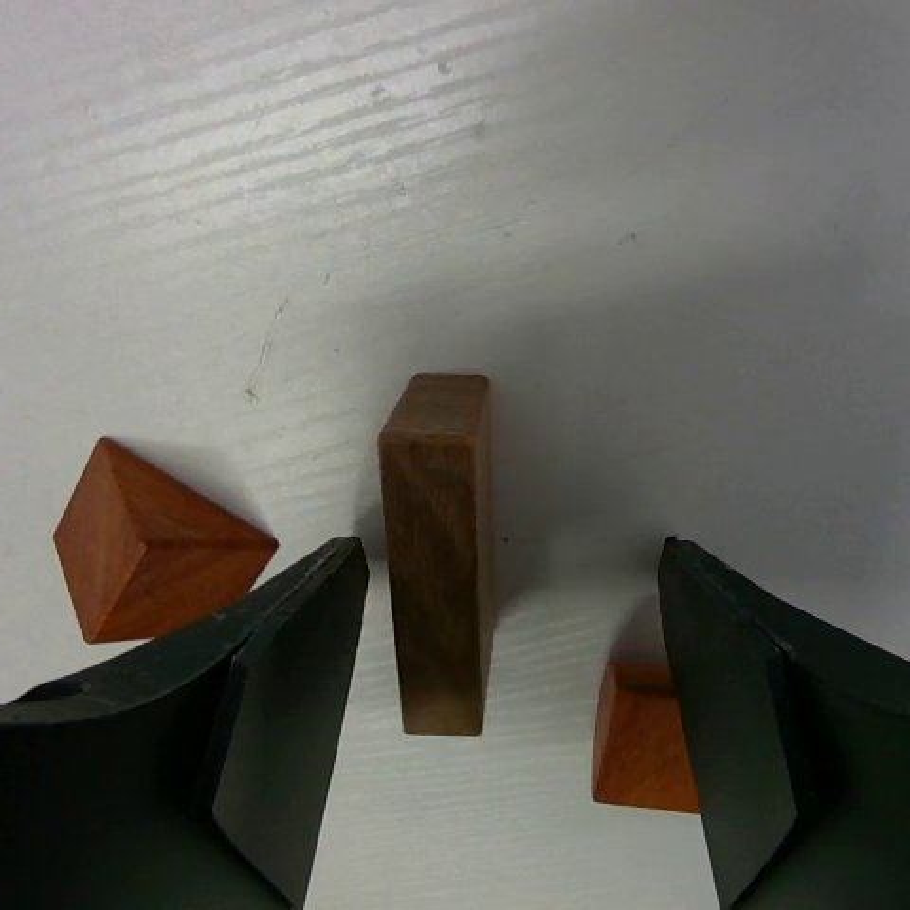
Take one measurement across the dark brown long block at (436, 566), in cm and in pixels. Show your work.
Physical span ≈ 6.4 cm
Edge pixels: (433, 374), (440, 734)
Span in pixels = sqrt((440 - 433)^2 + (734 - 374)^2) = 360 px
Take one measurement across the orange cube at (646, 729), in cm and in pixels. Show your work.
Physical span ≈ 2.8 cm
Edge pixels: (646, 664), (646, 808)
Span in pixels = 808 - 664 = 144 px
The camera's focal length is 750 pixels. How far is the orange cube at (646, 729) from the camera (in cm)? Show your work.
Distance from the camera = focal length * physical span / span in pixels = 750 * 2.8 / 144 = 14.6 cm
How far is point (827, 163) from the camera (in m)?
0.118
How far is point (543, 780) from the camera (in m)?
0.176
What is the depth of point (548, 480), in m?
0.144
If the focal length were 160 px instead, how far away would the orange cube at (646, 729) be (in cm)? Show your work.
Distance from the camera = focal length * physical span / span in pixels = 160 * 2.8 / 144 = 3.1 cm
